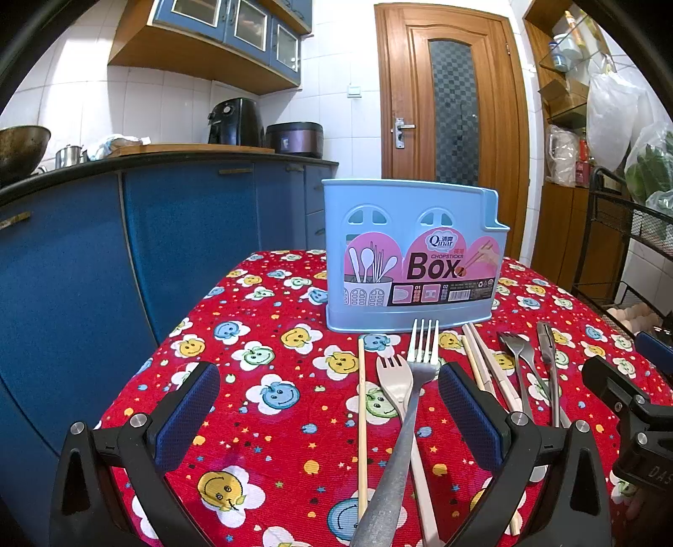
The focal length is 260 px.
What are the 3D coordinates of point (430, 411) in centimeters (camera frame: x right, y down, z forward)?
(6.7, 8.4, 15.4)

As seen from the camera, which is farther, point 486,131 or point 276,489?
point 486,131

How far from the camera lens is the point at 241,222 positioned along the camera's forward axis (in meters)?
0.752

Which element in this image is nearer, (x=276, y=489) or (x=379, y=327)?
(x=276, y=489)

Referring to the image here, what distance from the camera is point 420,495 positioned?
0.315 ft

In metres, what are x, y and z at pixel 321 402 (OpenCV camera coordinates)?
(-0.007, 0.080, 0.170)

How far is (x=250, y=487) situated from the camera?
4.16 inches

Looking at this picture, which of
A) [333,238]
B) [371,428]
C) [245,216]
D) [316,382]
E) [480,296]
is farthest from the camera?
[245,216]

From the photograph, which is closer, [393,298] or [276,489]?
[276,489]

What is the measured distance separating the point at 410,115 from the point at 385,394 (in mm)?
1465

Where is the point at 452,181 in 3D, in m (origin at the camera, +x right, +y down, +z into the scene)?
(0.668, -0.585, 1.237)

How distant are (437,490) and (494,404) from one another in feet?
0.245

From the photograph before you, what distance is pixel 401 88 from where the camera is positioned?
109.1 centimetres

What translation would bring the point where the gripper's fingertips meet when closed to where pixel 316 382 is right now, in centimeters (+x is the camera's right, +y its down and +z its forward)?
(-1.1, 3.7, 5.8)

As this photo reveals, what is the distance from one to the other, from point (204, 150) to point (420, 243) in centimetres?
57.0

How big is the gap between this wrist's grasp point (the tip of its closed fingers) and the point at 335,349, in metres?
0.098

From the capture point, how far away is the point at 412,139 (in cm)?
120.1

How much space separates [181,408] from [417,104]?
156.3 cm

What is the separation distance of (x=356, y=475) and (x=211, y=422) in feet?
0.331

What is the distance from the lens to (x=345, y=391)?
18.0 cm

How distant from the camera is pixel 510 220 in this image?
1.193 m

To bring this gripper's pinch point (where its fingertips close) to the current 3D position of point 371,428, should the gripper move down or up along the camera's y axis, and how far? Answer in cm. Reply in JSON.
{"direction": "down", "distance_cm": 5.5}

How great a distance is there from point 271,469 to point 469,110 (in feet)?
5.311

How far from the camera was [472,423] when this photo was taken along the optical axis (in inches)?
2.81

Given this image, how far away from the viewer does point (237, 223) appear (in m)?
0.731

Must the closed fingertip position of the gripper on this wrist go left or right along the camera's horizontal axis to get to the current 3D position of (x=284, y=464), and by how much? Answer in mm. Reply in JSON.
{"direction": "left", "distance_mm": 27}

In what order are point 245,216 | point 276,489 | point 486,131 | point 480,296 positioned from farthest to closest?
1. point 486,131
2. point 245,216
3. point 480,296
4. point 276,489
